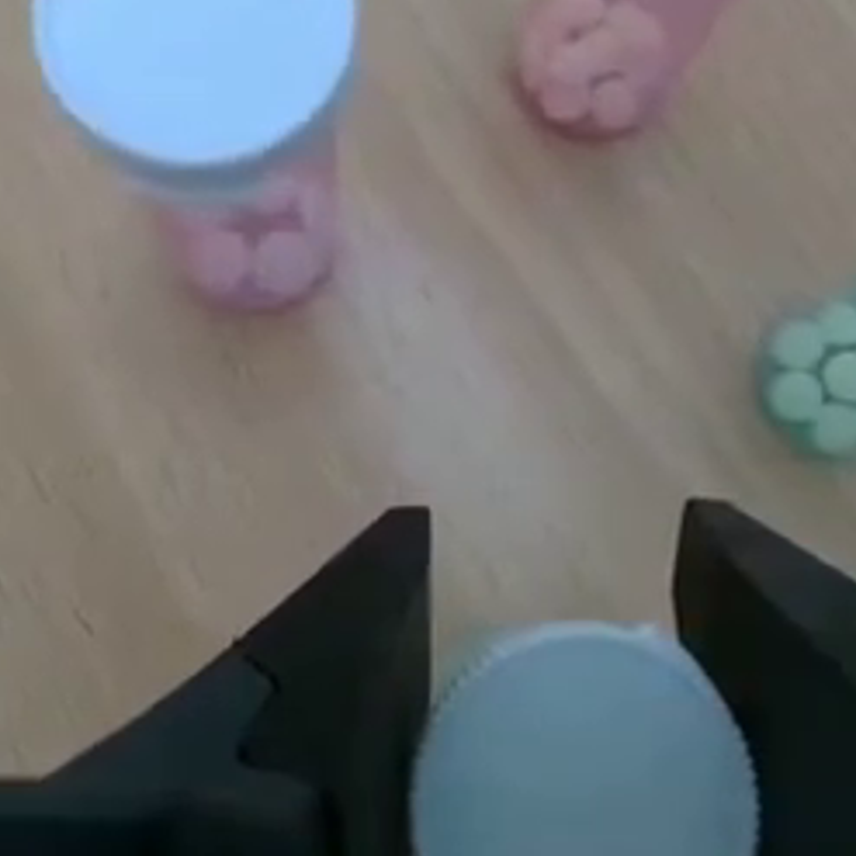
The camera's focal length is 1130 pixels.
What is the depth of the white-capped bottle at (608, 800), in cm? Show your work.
True span: about 2.5 cm
Edges: (414, 800), (760, 800)
Span in the image = 760 - 414 = 346 px
Depth = focal length * true span / span in the image = 1130 * 2.5 / 346 = 8.2 cm
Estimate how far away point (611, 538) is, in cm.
14.7
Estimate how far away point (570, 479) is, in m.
0.148
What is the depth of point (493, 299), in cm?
15.2
